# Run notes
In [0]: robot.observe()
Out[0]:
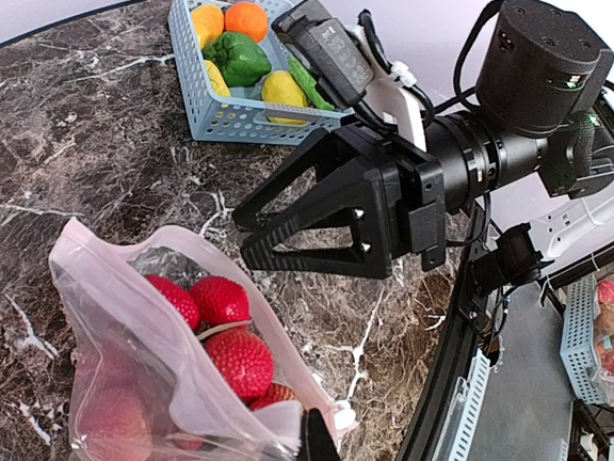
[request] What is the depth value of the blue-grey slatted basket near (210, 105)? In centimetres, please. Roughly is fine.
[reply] 36
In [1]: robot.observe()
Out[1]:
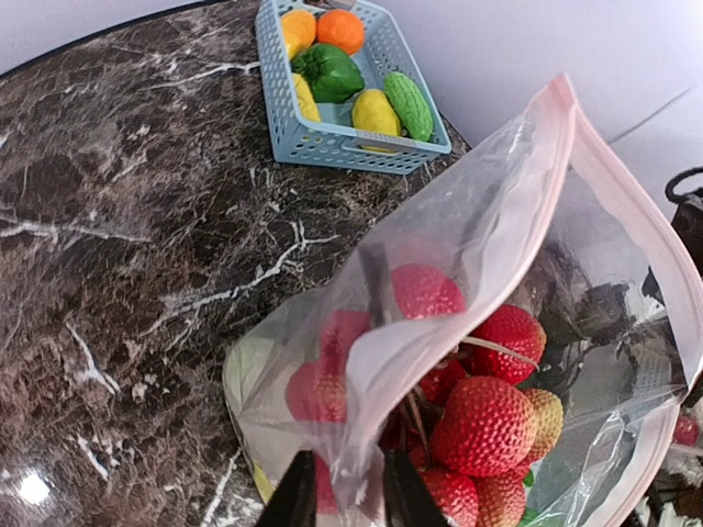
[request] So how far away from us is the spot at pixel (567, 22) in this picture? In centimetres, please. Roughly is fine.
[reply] 44
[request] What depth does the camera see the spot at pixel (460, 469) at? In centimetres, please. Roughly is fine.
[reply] 11
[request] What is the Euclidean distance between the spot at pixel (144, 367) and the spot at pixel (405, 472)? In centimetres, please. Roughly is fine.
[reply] 27
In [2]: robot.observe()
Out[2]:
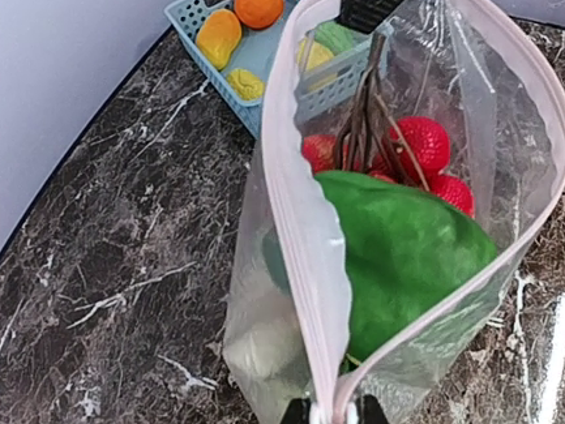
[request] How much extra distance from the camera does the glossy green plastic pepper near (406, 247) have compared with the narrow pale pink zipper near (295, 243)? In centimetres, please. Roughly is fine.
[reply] 4
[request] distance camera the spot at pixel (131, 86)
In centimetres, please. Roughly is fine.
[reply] 66
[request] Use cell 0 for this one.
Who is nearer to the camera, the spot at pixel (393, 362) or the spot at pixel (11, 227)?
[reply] spot at pixel (11, 227)
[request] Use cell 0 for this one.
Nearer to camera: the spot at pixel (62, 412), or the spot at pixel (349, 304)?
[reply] spot at pixel (62, 412)
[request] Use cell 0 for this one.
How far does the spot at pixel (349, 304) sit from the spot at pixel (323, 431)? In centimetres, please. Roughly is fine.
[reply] 35
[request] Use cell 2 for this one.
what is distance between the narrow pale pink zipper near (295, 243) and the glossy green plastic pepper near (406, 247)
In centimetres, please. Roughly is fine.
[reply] 6
